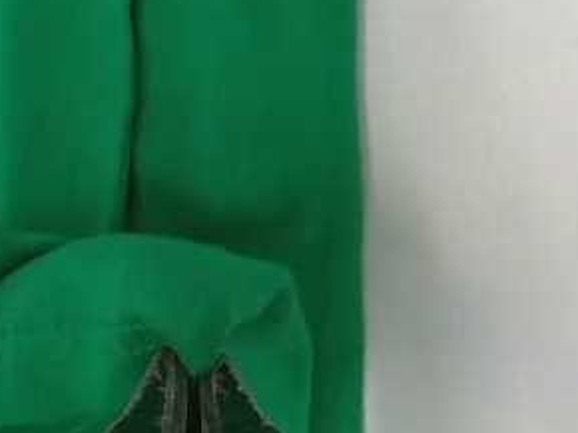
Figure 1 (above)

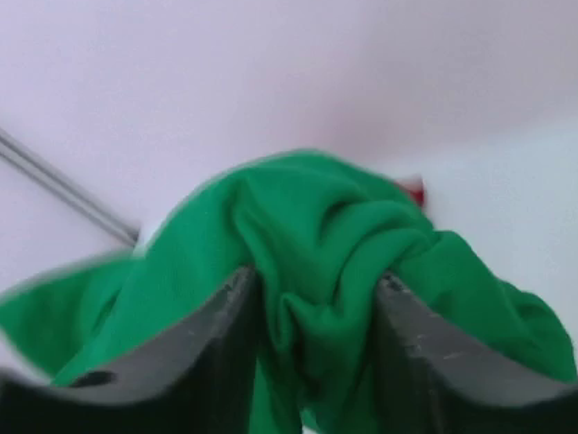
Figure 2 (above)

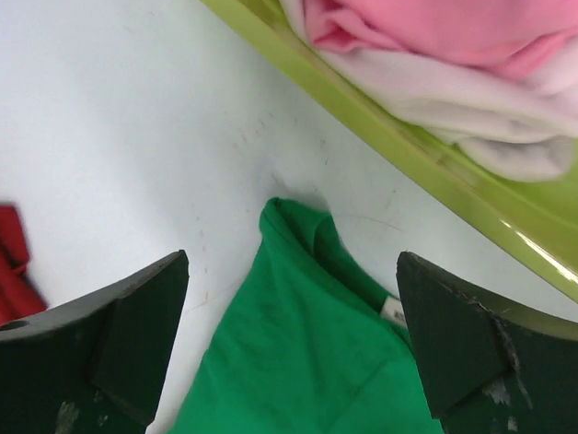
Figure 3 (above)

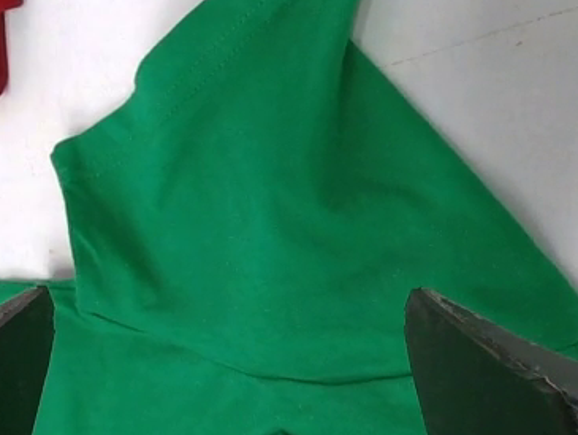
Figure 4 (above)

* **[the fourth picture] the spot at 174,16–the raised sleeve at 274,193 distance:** 8 cm
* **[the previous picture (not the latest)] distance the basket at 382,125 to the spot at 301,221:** 9 cm
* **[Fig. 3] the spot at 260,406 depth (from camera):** 23 cm
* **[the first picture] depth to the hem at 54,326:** 16 cm
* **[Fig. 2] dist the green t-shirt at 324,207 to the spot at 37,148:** 90 cm
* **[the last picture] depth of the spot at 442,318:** 13 cm
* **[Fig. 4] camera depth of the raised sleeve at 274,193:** 23 cm
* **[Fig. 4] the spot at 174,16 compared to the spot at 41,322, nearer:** the spot at 41,322
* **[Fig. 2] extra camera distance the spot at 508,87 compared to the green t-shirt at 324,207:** 52 cm
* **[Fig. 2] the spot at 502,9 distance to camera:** 58 cm
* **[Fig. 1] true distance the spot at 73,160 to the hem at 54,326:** 11 cm
